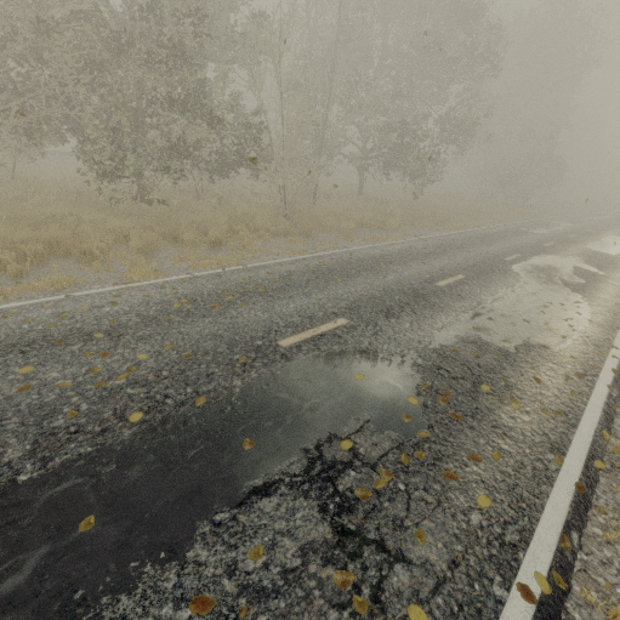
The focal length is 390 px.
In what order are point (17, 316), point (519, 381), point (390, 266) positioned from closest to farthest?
point (519, 381) < point (17, 316) < point (390, 266)

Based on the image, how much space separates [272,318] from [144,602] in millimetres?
4295

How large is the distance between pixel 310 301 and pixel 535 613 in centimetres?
539

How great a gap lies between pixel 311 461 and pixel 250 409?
930 mm

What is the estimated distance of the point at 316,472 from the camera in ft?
11.3

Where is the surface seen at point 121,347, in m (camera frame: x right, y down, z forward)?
(-2.39, 0.48, 5.11)

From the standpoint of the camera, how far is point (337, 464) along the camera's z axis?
11.7 feet

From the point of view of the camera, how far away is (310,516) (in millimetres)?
3044

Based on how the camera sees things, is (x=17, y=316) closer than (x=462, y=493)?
No

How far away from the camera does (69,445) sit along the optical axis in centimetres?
347

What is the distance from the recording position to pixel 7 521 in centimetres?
280

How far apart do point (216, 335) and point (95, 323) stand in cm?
175

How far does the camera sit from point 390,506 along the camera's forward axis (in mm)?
3199

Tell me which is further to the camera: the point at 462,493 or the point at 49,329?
the point at 49,329

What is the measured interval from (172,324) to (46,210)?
8632 millimetres

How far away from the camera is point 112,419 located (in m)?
3.83

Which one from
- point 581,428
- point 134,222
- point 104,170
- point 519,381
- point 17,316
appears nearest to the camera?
point 581,428

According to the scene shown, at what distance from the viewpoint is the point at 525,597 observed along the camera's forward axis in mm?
2633

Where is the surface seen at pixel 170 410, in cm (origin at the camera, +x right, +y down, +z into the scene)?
(-140, 102, 402)

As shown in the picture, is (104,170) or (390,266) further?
(104,170)

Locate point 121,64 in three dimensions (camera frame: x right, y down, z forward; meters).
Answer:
(-5.52, -7.24, 11.79)

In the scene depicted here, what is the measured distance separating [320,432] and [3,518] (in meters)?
2.50

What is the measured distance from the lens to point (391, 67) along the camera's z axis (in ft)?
72.0
